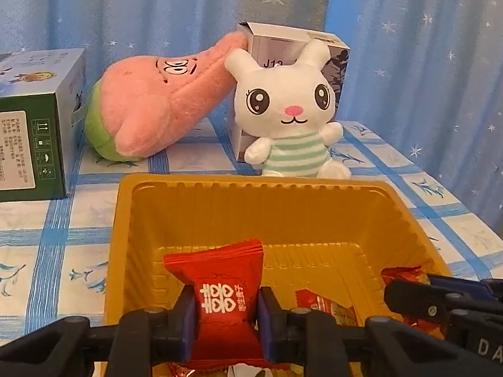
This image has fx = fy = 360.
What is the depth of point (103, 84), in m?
0.451
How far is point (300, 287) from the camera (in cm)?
33.1
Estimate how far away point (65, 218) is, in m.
0.371
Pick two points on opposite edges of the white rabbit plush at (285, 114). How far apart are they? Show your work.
True span ≈ 12.2 cm
Opposite edges: (236, 123), (335, 106)
Span in the image = sqrt((335 - 236)^2 + (123 - 106)^2) = 100 px
